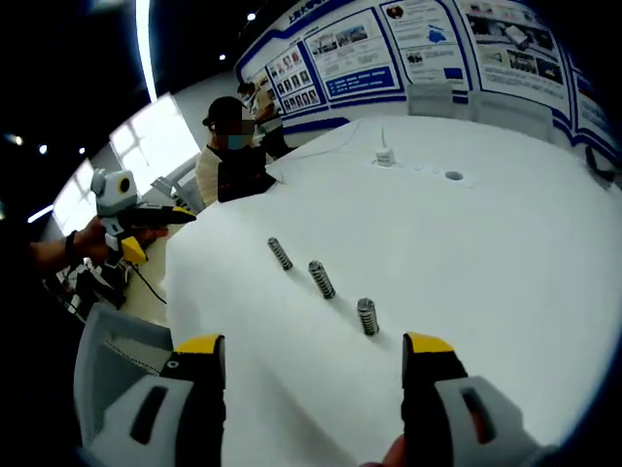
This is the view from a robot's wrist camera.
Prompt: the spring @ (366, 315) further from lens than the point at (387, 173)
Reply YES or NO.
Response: NO

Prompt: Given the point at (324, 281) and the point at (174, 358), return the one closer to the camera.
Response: the point at (174, 358)

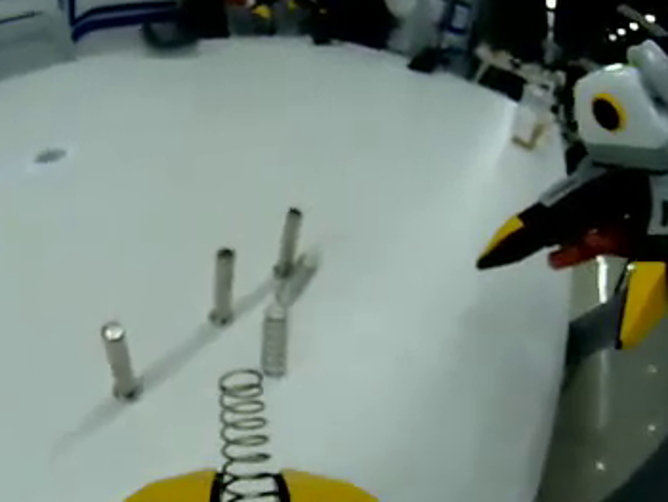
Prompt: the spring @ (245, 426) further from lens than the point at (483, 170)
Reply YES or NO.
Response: NO

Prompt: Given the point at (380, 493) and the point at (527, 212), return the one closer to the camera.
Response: the point at (380, 493)

